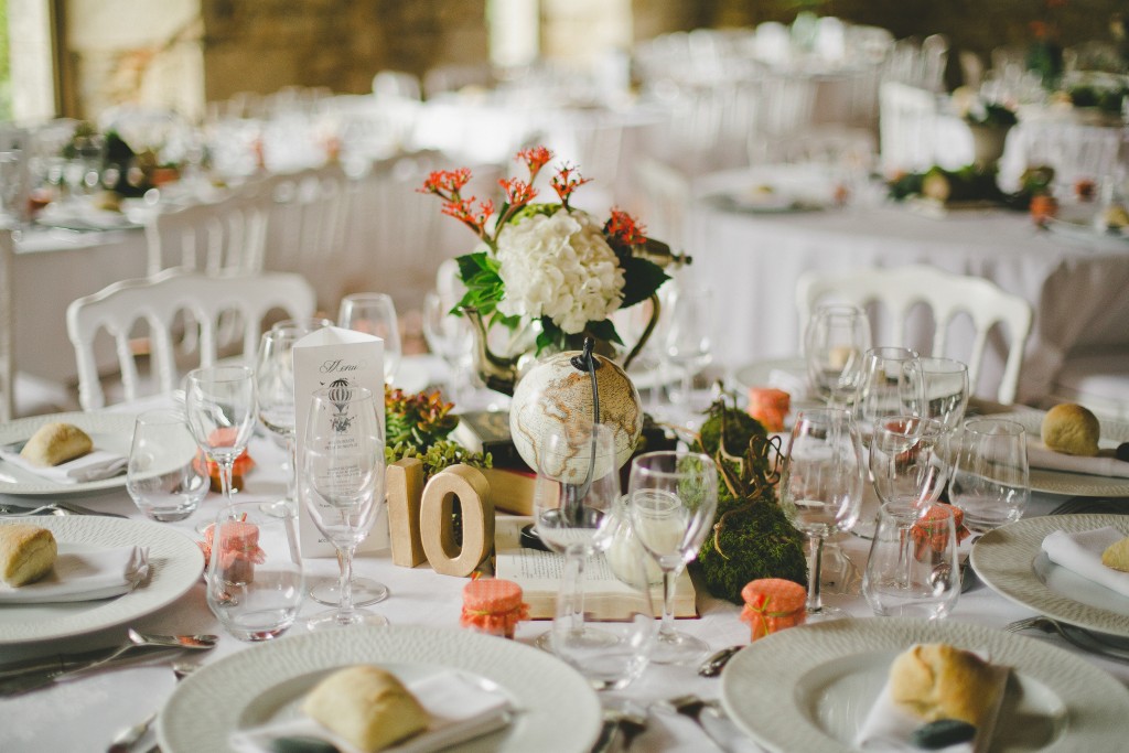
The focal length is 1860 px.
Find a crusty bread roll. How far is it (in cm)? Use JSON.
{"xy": [944, 685], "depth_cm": 145.0}
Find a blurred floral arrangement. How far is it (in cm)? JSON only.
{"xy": [549, 257], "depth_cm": 177.8}
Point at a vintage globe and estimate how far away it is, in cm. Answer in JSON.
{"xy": [573, 406], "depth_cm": 174.1}
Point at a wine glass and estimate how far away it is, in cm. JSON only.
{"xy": [344, 483], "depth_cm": 163.0}
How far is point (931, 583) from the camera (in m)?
1.626
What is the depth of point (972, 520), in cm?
185.9
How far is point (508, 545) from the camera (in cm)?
176.5
